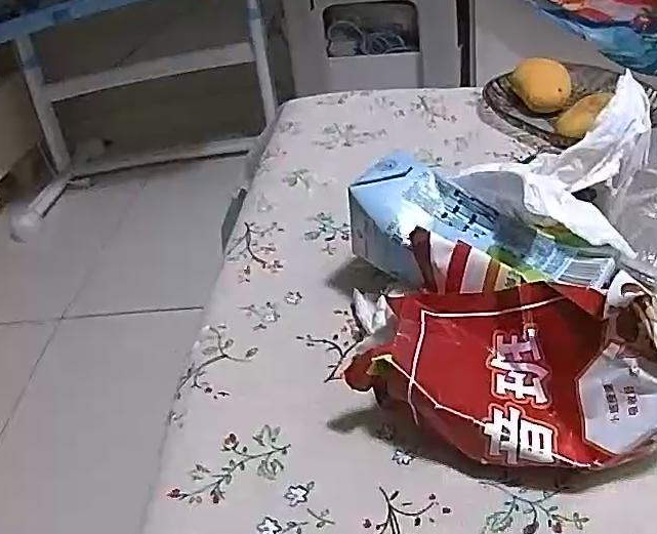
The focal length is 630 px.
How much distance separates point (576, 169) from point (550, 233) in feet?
0.267

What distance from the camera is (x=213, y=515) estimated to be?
0.229m

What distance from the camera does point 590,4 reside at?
1.102m

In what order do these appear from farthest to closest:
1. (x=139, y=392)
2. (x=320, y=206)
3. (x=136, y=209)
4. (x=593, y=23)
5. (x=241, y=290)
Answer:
(x=136, y=209) > (x=593, y=23) > (x=139, y=392) > (x=320, y=206) > (x=241, y=290)

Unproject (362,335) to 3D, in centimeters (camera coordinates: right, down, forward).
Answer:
(1.6, 3.3, 30.3)

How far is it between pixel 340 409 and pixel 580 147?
19.2 centimetres

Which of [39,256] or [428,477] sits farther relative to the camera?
[39,256]

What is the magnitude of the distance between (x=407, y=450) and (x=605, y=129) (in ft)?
0.685

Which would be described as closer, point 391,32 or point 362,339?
point 362,339

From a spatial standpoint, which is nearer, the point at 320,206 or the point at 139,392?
the point at 320,206

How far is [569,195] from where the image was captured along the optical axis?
0.299 metres

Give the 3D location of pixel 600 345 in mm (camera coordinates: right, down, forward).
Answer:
(96, 26, 209)

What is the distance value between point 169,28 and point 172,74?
0.150m

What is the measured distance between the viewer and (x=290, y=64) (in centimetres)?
136.9

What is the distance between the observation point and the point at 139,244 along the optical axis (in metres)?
1.252

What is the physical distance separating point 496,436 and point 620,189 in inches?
5.94

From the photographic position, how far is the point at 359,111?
0.513 m

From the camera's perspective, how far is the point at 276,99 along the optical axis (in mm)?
1413

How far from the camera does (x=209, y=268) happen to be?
45.15 inches

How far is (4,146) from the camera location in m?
1.441

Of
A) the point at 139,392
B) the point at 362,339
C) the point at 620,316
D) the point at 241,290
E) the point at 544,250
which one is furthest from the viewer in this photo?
the point at 139,392

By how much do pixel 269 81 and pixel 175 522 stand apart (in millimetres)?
1244

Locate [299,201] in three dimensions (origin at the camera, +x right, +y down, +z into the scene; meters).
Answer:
(-0.019, -0.043, 0.409)
